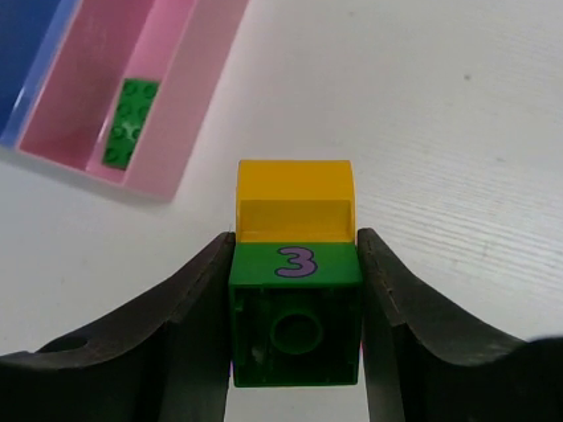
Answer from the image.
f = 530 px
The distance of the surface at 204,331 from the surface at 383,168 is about 26 cm.
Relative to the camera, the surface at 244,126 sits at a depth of 37 cm.
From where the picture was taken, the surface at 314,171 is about 15 cm away.
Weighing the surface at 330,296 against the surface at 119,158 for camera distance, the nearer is the surface at 330,296.
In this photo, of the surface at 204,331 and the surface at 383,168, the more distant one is the surface at 383,168.
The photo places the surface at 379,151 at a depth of 35 cm.
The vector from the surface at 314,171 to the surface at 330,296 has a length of 4 cm.
